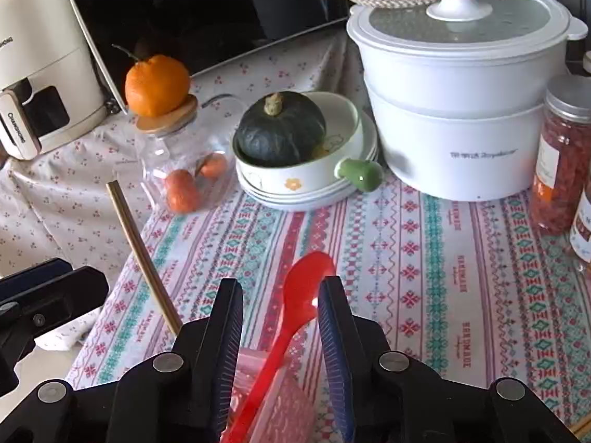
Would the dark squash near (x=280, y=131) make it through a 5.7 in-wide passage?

yes

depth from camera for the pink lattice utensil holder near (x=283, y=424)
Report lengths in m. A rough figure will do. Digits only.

0.21

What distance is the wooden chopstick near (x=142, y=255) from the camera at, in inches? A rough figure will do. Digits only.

9

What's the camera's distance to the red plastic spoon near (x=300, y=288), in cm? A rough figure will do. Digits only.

20

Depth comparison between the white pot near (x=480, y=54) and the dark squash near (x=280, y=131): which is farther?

dark squash

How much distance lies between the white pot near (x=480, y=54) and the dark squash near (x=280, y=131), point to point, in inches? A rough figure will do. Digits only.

9

